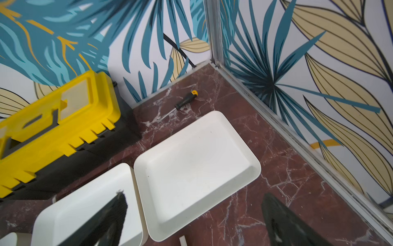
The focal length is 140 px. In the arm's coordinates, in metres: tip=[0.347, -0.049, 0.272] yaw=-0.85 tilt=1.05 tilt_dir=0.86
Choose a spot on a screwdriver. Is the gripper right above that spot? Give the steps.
Screwdriver: at (186, 99)
Spot straight below the gripper: (220, 211)
Gap right in the picture ~ -0.082 m
Gap up in the picture ~ 0.293 m
Picture right, in the arm's axes = (cos(yaw), sin(yaw)) = (cos(-0.85), sin(-0.85)) = (0.660, -0.751)
Picture up, in the arm's axes = (-sin(yaw), cos(yaw)) = (0.751, 0.660)
Move = gap right * picture right + gap up * picture up = -0.082 * (0.660, -0.751) + 0.293 * (0.751, 0.660) = (0.166, 0.255) m
New position = tip + move = (0.347, -0.049) + (0.166, 0.255) = (0.513, 0.206) m
Length of the move = sqrt(0.166**2 + 0.255**2) = 0.304 m
Lined up (within 0.02 m)? 0.304 >= 0.02, so no
